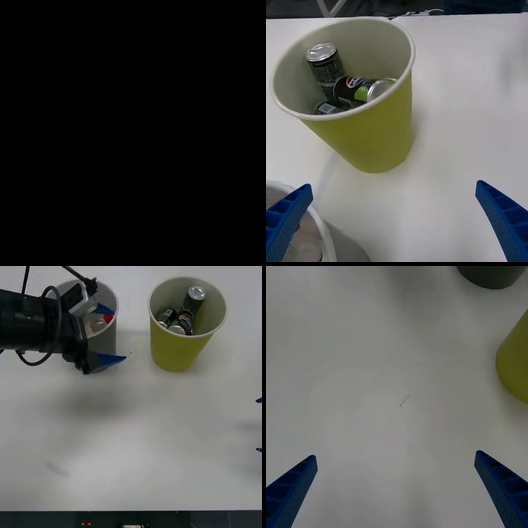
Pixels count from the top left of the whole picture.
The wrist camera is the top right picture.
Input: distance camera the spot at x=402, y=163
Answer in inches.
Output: About 17.5 in
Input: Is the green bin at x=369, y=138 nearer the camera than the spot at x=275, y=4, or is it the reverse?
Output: The green bin at x=369, y=138
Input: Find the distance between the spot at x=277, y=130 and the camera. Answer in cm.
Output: About 55.3 cm
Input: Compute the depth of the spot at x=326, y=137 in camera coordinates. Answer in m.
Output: About 0.298 m
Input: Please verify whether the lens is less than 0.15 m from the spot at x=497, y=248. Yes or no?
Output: No
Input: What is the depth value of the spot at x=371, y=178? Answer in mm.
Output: About 439 mm
